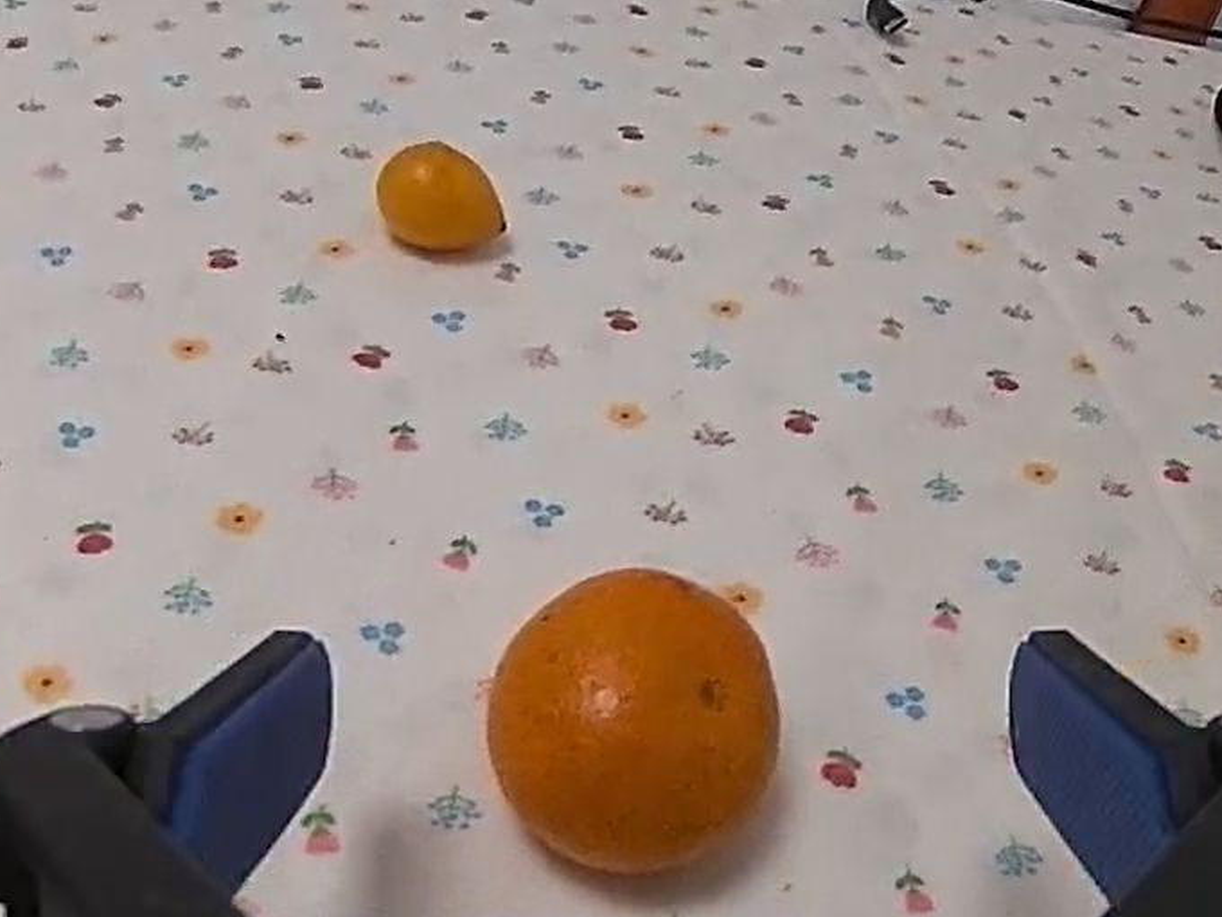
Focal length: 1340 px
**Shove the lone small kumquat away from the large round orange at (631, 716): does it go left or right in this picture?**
left

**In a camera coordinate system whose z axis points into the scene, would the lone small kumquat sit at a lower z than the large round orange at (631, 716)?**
no

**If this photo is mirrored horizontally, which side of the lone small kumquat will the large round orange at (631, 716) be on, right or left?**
left

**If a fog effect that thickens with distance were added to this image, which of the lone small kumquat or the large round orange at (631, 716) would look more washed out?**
the lone small kumquat

